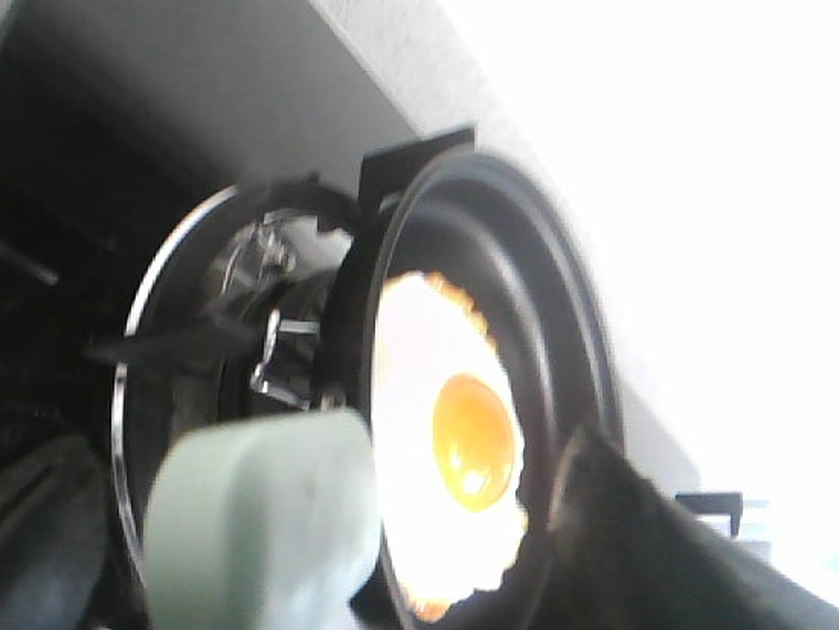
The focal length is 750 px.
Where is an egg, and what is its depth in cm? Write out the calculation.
Pixel: (447, 435)
Edges: (432, 273), (463, 598)
Size in pixels = √((463 - 432)² + (598 - 273)²) = 326 px
Actual size ≈ 9.9 cm
Distance from the camera = focal length · actual size / size in pixels = 750 · 9.9 / 326 = 22.8 cm
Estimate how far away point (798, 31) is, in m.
0.399
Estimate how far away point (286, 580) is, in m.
0.099
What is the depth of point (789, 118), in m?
0.454
